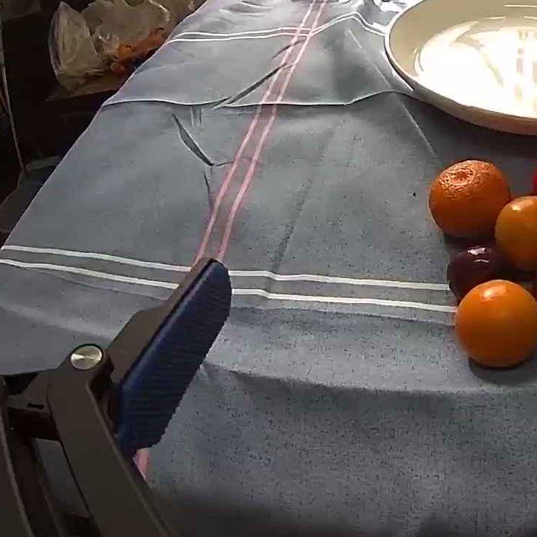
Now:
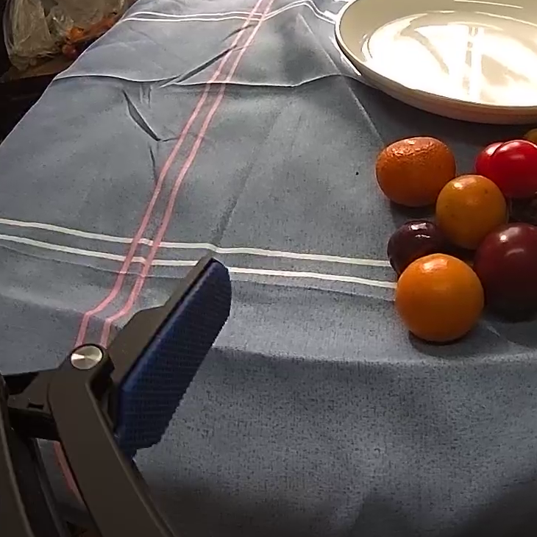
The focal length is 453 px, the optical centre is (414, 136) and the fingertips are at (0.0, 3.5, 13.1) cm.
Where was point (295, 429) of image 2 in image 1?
[357, 456]
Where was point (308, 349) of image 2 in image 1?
[370, 377]
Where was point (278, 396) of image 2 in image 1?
[340, 425]
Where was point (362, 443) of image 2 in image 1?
[422, 470]
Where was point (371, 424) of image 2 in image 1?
[431, 451]
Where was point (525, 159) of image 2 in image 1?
out of view
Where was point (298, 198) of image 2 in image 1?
[355, 221]
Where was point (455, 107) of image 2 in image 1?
[510, 121]
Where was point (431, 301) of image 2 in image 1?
[490, 327]
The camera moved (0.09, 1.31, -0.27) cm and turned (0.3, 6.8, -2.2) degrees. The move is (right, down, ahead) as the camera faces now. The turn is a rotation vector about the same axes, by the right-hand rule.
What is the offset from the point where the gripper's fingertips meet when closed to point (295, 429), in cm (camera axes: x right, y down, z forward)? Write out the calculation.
In image 1: (357, 456)
Lens distortion: too large to triangulate
Depth by eye: about 14.0 cm
Right of the camera: about -4.5 cm
Down from the camera: about 11.0 cm
Offset = (right, down, depth) - fingertips = (-4.5, 11.0, 14.0) - (0.0, 3.5, 13.1) = (-4.5, 7.5, 0.9) cm
Between the fingers? no
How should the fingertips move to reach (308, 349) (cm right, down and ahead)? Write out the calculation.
In image 1: (370, 377)
Lens distortion: too large to triangulate
Depth by eye: about 16.7 cm
Right of the camera: about -4.3 cm
Down from the camera: about 8.7 cm
Offset = (right, down, depth) - fingertips = (-4.3, 8.7, 16.7) - (0.0, 3.5, 13.1) = (-4.3, 5.2, 3.6) cm
Between the fingers? no
